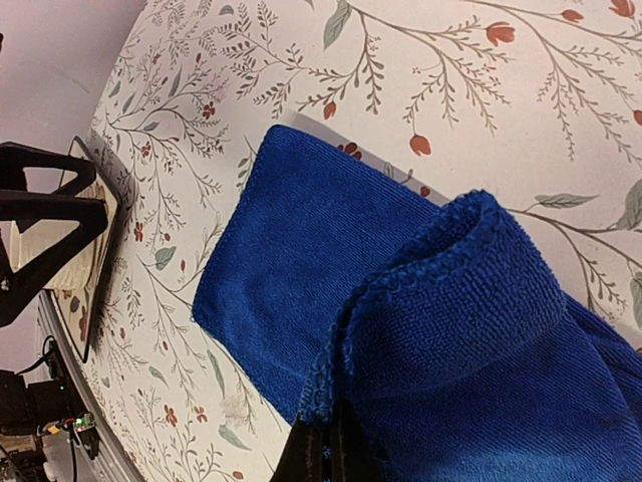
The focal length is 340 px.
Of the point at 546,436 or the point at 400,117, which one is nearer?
the point at 546,436

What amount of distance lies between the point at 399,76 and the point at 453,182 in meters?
0.06

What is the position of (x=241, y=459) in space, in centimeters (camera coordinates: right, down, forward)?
(-5.8, 15.5, 20.2)

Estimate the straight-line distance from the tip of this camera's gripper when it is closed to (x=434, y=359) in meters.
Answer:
0.04

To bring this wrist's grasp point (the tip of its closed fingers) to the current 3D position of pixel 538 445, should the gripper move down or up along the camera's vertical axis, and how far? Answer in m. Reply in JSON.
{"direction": "down", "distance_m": 0.032}

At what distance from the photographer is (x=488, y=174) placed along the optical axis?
5.43 inches

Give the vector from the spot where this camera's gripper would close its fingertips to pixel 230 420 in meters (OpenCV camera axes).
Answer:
(-0.066, 0.073, 0.115)

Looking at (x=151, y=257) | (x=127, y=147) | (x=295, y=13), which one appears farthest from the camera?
(x=127, y=147)

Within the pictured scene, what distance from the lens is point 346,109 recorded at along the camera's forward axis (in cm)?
17.6

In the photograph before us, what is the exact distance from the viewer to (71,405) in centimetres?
35.8

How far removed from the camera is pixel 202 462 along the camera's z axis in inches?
8.84

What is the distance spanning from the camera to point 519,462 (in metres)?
0.11

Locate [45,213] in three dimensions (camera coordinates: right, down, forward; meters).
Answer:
(-0.127, -0.012, 0.121)

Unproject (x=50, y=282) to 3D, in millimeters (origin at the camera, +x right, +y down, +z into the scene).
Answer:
(-285, 46, 278)

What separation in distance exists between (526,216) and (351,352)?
98 millimetres

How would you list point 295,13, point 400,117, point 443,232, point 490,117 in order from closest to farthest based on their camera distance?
point 443,232 < point 490,117 < point 400,117 < point 295,13

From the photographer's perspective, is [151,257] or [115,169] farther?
[115,169]

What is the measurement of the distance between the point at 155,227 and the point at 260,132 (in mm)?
127

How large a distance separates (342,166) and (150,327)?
0.21m

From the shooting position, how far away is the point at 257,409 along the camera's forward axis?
0.20 m

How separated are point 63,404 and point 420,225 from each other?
52.1cm

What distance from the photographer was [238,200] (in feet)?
0.70

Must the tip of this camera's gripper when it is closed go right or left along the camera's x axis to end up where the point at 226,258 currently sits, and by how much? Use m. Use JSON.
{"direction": "left", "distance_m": 0.061}

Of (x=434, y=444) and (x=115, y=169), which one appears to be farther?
(x=115, y=169)

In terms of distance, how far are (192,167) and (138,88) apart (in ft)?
0.52

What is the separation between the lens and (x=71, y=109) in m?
0.40

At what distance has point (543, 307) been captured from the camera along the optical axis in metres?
0.08
